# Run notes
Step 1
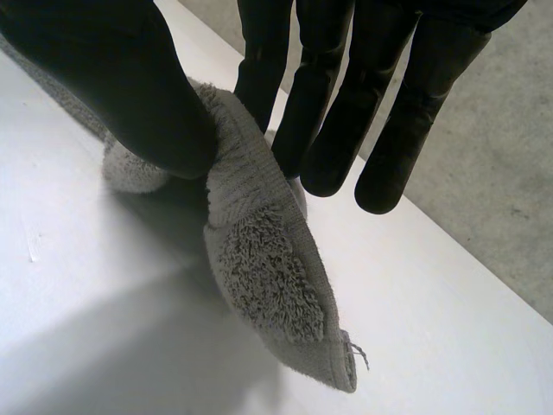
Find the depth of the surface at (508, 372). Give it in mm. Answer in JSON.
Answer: {"result_mm": 374}
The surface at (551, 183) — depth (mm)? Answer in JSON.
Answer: {"result_mm": 552}
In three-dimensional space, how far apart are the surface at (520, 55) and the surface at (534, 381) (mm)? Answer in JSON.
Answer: {"result_mm": 478}
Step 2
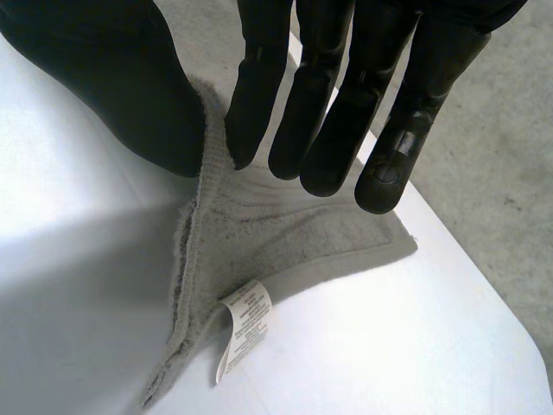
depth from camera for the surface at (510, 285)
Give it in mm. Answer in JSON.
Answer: {"result_mm": 584}
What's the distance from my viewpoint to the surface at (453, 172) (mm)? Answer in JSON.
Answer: {"result_mm": 597}
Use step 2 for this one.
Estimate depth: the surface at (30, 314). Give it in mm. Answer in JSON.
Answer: {"result_mm": 137}
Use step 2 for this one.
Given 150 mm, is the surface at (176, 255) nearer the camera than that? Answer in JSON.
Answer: {"result": false}
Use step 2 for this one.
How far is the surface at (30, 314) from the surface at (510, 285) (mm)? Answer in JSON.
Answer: {"result_mm": 684}
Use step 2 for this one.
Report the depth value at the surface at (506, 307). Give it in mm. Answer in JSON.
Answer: {"result_mm": 585}
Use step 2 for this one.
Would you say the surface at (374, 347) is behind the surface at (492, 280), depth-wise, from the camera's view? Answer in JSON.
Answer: {"result": false}
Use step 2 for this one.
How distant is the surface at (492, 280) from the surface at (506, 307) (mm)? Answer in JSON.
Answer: {"result_mm": 49}
